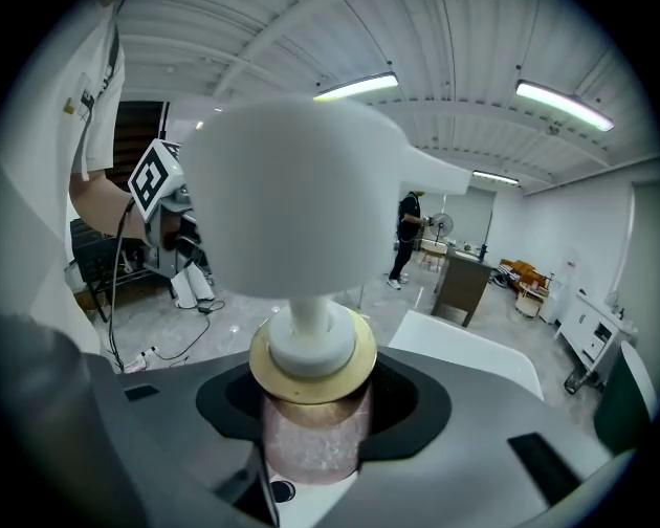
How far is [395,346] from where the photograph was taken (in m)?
0.555

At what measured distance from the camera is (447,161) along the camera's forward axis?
2.706 m

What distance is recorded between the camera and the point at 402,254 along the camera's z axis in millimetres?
2290

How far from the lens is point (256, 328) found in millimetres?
1291

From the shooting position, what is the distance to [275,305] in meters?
1.656
